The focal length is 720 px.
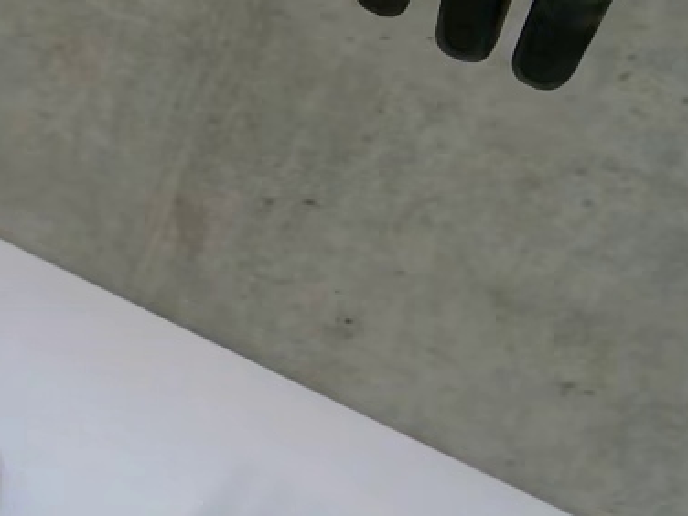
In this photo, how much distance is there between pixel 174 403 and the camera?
0.59 metres

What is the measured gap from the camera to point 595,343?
661 mm

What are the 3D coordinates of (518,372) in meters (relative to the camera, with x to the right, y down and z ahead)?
(0.155, 0.103, 0.676)

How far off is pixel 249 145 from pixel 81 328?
230 millimetres

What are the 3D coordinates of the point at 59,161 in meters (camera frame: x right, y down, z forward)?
(-0.292, -0.099, 0.709)

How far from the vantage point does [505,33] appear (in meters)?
0.62

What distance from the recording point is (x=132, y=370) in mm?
606

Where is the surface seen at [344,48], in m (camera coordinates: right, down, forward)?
(0.000, -0.188, 0.647)

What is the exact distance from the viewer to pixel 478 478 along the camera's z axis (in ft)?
2.23

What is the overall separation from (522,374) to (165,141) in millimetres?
398

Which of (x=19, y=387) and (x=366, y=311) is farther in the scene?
(x=366, y=311)

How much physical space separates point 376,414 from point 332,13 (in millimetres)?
375

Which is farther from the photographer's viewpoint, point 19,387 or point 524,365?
point 524,365

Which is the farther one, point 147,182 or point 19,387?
point 147,182

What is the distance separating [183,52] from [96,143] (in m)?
0.13

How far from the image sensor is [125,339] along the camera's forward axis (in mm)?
648

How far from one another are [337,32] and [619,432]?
43.4cm

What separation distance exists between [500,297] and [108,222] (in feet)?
1.27

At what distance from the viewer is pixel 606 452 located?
2.221 feet

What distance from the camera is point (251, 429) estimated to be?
0.60m

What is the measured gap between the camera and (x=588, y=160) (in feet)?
2.08
